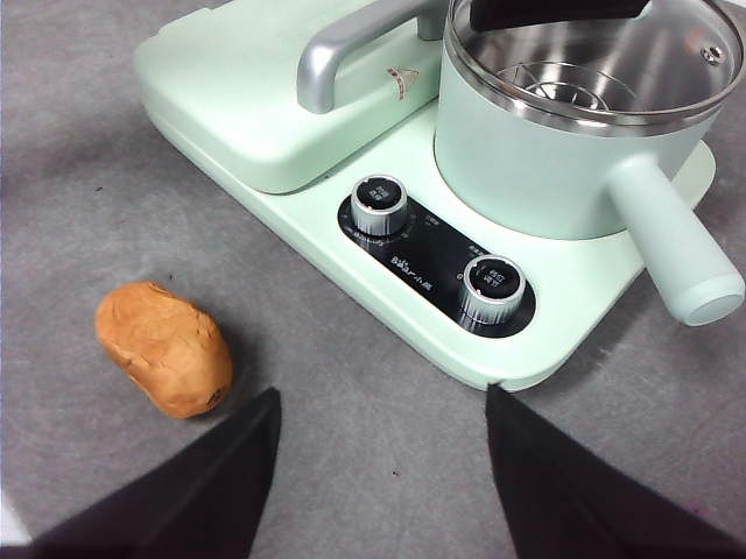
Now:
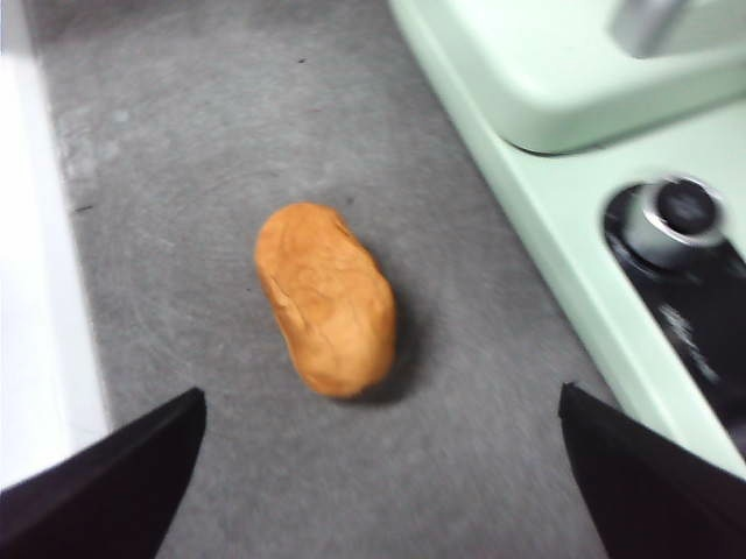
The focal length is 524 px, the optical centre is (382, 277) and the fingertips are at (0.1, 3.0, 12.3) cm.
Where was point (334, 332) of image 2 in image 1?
[173, 360]
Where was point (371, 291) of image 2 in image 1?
[195, 323]
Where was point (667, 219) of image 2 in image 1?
[370, 205]
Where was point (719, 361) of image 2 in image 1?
[432, 277]
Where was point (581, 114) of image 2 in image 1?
[298, 158]
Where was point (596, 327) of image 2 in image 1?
[368, 297]
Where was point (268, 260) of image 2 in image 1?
[107, 332]
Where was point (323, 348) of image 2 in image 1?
[169, 375]
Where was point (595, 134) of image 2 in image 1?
[320, 169]
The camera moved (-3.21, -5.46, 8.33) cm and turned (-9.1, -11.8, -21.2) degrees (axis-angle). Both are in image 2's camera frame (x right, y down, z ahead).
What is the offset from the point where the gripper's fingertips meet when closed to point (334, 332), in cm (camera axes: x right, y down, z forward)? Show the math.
Match in image 1: (173, 360)
Lens distortion: small
Corrected for the turn = (173, 360) rotated by (9.1, 11.8, 21.2) degrees = (289, 218)
Disparity in y = 218 - 332 = -114 px
Pixels from centre = 218 - 277 = -59 px
Depth = (focal length * move down - pixels from centre * move ahead) / disparity = (524 * (-5.46) - (-59) * 8.33) / (-114) = (-2861.04 - (-491.47)) / (-114) = -2369.57 / (-114) = 20.8 cm
Right of the camera = (x - centre x) * depth / focal length = (334 - 382) * 20.8 / 524 = -1.9 cm
Down from the camera = (y - centre y) * depth / focal length = (332 - 277) * 20.8 / 524 = 2.2 cm
From the fingertips = (right, down, depth) - fingertips = (-1.9, 2.2, 20.8) - (0.1, 3.0, 12.3) = (-2.0, -0.8, 8.5) cm
Between the fingers? no
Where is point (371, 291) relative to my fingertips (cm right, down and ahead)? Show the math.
Match in image 1: (195, 323)
Lens distortion: small
Corrected for the turn = (195, 323) rotated by (9.1, 11.8, 21.2) degrees = (318, 192)
Disparity in y = 192 - 291 = -99 px
Pixels from centre = 192 - 277 = -85 px
Depth = (focal length * move down - pixels from centre * move ahead) / disparity = (524 * (-5.46) - (-85) * 8.33) / (-99) = (-2861.04 - (-708.05)) / (-99) = -2152.99 / (-99) = 21.7 cm
Right of the camera = (x - centre x) * depth / focal length = (371 - 382) * 21.7 / 524 = -0.5 cm
Down from the camera = (y - centre y) * depth / focal length = (291 - 277) * 21.7 / 524 = 0.6 cm
From the fingertips = (right, down, depth) - fingertips = (-0.5, 0.6, 21.7) - (0.1, 3.0, 12.3) = (-0.6, -2.4, 9.4) cm
Between the fingers? no
